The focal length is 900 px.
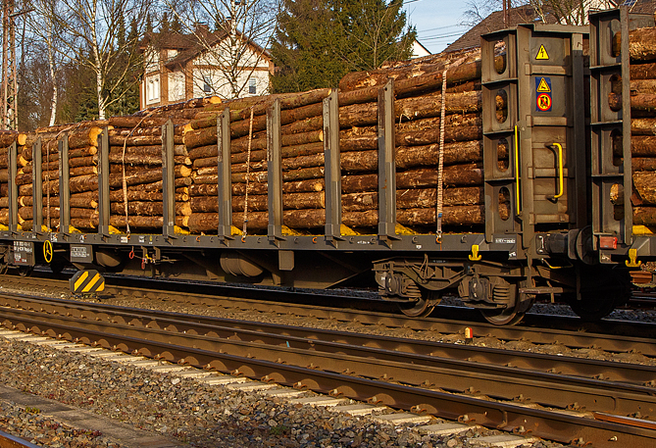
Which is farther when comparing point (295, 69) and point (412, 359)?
point (295, 69)

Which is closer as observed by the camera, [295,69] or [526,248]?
[526,248]

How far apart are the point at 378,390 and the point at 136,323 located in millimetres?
5641

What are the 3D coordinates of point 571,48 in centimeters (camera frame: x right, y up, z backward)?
(260, 189, -993)

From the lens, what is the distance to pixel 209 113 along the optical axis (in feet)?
46.4

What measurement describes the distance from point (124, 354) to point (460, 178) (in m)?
4.40

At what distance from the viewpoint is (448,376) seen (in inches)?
323

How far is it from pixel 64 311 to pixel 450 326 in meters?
6.31

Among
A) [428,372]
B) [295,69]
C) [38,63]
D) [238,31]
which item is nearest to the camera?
[428,372]

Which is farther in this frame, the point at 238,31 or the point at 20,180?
the point at 238,31

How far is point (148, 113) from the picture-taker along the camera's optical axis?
16.2 m

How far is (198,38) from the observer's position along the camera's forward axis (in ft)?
101

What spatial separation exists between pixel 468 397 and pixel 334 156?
4796 millimetres

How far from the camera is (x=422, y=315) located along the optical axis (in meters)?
11.7

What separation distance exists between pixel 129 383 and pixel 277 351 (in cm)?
163

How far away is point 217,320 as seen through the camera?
1167 centimetres

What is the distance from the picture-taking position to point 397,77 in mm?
11179

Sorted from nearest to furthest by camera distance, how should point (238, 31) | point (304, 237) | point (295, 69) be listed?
1. point (304, 237)
2. point (238, 31)
3. point (295, 69)

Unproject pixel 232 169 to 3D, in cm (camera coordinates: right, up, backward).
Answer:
(-141, 81, -1332)

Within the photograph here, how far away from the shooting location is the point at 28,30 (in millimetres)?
37334

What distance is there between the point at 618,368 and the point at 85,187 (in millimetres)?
10992

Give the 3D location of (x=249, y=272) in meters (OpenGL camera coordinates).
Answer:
(-1.19, -0.72, -13.61)

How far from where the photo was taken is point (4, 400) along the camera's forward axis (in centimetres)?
827
